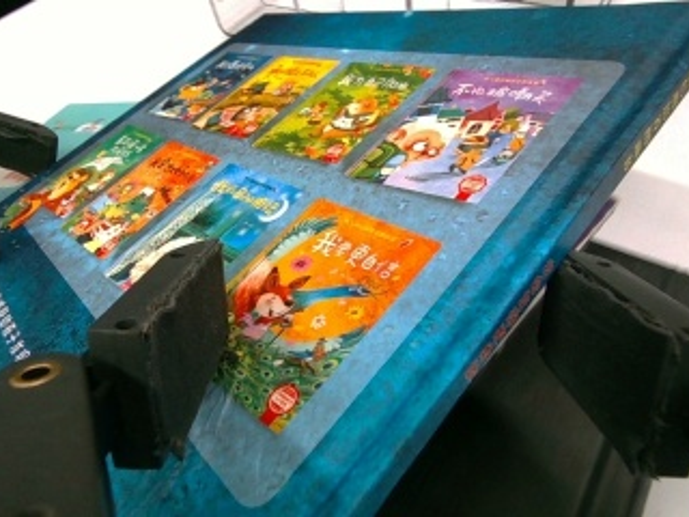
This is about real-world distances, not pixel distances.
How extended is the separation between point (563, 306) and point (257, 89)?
15.0cm

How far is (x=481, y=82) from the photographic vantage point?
5.08 inches

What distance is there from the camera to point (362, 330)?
81 millimetres

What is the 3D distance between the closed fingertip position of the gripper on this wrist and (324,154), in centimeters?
4.4

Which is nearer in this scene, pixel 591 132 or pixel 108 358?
pixel 108 358

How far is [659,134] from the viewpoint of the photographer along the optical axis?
0.719 feet

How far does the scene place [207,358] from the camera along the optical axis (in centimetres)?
8.1

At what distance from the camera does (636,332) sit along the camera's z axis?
2.72 inches

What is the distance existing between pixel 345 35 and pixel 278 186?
0.101 meters

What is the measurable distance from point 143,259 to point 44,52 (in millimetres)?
344

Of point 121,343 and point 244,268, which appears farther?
point 244,268

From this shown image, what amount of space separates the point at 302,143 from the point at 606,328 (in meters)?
0.101

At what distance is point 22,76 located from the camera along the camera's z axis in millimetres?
348

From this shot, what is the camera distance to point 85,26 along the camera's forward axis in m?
0.386

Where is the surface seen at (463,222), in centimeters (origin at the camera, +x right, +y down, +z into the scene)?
(2.3, -0.7, 8.9)

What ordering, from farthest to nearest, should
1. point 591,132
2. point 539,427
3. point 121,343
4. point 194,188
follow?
1. point 194,188
2. point 539,427
3. point 591,132
4. point 121,343

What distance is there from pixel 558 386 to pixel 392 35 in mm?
139

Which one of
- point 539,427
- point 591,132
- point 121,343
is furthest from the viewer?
point 539,427

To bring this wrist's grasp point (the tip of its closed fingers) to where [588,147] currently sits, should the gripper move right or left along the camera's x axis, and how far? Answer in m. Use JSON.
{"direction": "right", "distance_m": 0.038}

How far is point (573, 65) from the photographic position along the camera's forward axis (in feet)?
0.376

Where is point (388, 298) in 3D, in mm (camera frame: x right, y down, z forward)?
(8, 7, 84)

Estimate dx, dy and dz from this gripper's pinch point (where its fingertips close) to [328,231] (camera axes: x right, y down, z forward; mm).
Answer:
(-13, -12, -11)

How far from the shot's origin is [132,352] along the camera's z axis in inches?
2.45

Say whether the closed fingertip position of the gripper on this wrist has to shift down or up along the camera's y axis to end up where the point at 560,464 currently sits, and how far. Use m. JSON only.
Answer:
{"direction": "down", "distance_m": 0.042}

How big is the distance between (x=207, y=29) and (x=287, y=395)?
1.140 feet

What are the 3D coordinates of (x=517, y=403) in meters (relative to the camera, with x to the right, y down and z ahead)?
(0.045, 0.037, 0.120)
